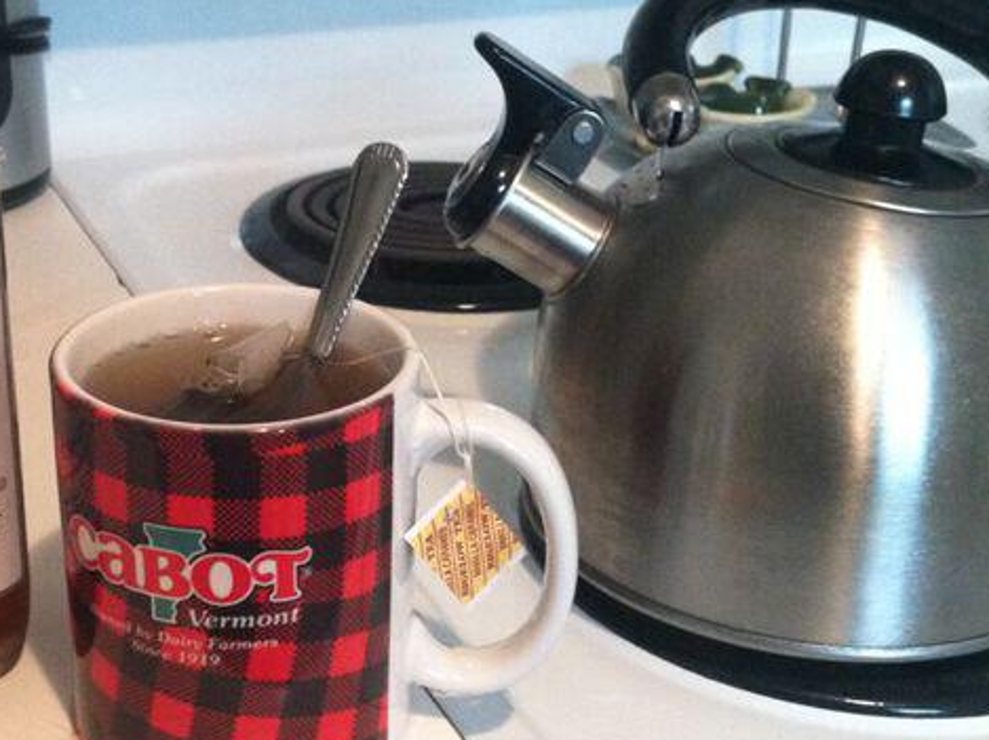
A gripper closing on the spout cap located at (x=519, y=135) needs an opening of about 5cm.
Between the red plaid mug located at (x=264, y=568) and the spout cap located at (x=519, y=135), the one more in the foreground is the red plaid mug.
